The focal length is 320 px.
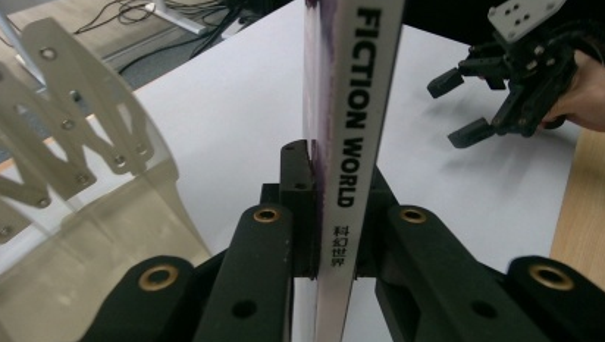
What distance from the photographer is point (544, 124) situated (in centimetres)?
36.2

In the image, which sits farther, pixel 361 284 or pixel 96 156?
pixel 96 156

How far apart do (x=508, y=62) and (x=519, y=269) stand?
0.329 m

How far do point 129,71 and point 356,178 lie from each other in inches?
74.11

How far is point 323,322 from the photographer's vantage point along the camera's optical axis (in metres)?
0.096

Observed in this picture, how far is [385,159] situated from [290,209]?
293 mm

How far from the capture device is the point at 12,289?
0.261m

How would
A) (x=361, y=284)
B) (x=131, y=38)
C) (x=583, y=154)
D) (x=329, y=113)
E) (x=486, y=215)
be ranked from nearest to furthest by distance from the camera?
(x=329, y=113) < (x=361, y=284) < (x=486, y=215) < (x=583, y=154) < (x=131, y=38)

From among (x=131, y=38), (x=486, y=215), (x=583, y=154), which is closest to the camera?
(x=486, y=215)

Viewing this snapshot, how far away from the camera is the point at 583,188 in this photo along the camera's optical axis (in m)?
0.352

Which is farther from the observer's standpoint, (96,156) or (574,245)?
(96,156)

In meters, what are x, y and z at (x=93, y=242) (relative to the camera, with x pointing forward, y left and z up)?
(0.290, 0.192, -0.066)

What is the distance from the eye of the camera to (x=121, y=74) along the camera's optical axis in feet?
5.315

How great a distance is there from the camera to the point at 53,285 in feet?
0.868

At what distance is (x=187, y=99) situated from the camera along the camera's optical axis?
1.392 feet

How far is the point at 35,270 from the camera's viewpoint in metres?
0.271

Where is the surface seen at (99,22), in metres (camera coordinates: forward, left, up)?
(1.940, 1.251, 0.912)

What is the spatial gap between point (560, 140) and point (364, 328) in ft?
1.103

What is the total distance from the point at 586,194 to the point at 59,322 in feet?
1.703

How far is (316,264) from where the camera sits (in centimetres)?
8.7

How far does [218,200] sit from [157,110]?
0.171 m

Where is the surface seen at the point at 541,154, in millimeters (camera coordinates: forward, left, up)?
(368, -277, 19)

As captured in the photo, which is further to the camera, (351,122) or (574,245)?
(574,245)
